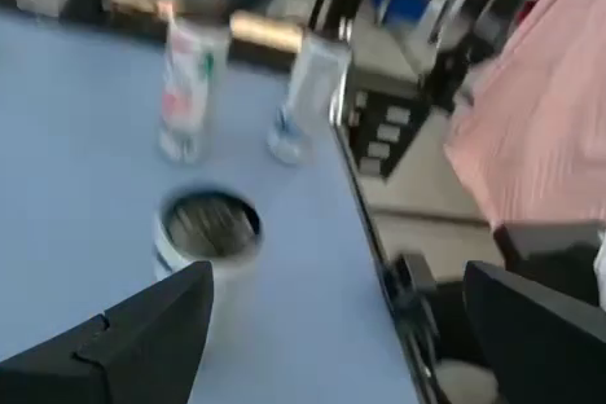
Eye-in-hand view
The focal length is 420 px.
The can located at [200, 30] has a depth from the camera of 38.4 cm.
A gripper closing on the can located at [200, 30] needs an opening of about 5.3 cm.
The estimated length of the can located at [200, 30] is 16.2 cm.
